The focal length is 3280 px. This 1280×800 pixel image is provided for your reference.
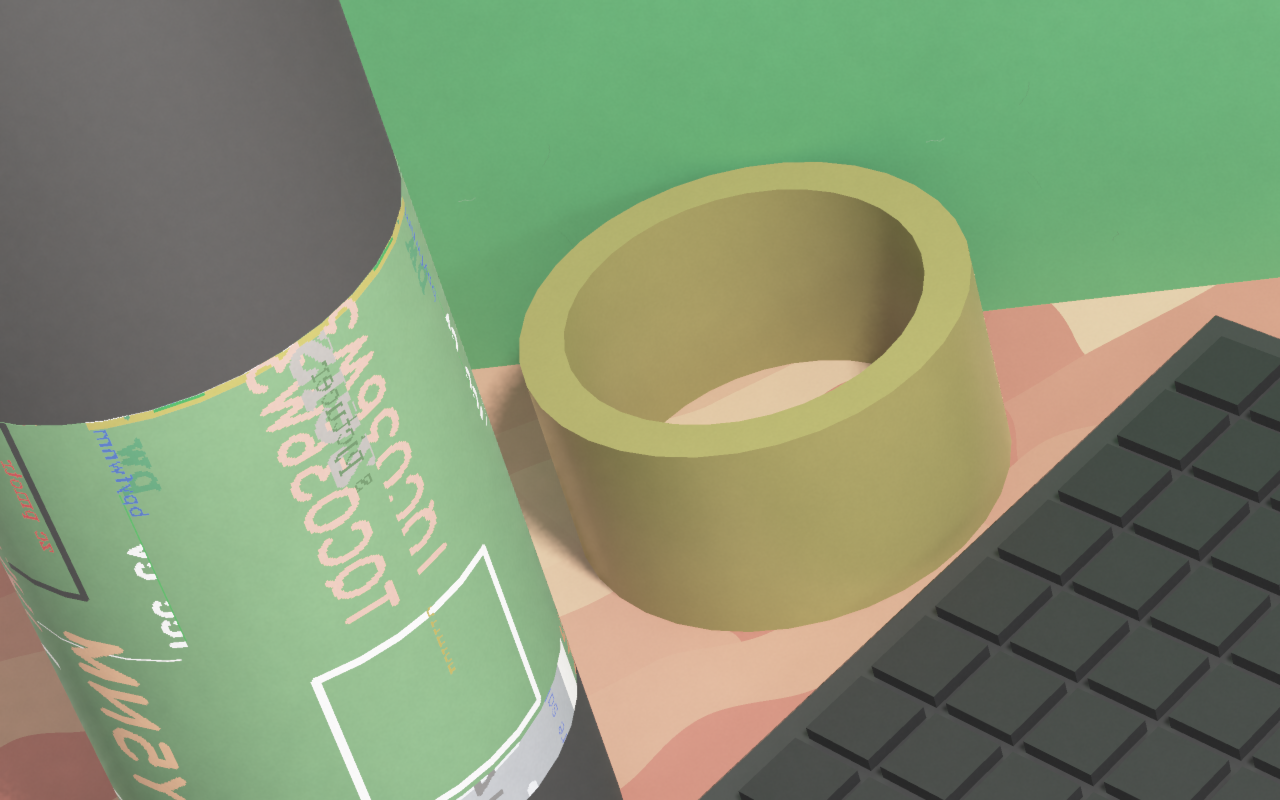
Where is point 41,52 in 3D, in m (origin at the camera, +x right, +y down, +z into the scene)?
(-0.086, -0.050, 0.472)

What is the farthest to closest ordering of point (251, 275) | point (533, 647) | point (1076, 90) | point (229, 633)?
point (1076, 90), point (533, 647), point (229, 633), point (251, 275)

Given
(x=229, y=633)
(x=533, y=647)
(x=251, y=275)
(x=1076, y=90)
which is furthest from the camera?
(x=1076, y=90)

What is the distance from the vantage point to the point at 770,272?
2.354 feet

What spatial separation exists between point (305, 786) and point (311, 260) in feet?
0.335

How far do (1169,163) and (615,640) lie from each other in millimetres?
156

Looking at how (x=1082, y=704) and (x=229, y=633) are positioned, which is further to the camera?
(x=1082, y=704)

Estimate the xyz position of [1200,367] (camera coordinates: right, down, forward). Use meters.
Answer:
(0.115, -0.007, 0.673)

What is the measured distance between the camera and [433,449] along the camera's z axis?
0.549 m

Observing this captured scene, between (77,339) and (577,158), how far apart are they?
0.231 metres

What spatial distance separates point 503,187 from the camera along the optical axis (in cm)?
72.5

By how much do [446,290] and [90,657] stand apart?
8.21 inches

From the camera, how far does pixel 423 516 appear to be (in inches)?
21.63

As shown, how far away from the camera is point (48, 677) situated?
71.3 centimetres

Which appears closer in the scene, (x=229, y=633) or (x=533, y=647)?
(x=229, y=633)

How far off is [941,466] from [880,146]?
0.269 ft

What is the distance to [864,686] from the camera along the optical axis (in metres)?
0.626

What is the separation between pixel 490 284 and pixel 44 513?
0.226 meters

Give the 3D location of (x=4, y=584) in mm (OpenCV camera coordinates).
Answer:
(-144, 42, 742)

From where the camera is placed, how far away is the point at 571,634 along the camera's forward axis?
0.683 meters

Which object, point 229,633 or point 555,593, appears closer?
point 229,633

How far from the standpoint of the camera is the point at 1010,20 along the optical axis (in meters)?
0.681

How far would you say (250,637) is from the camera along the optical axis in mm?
542
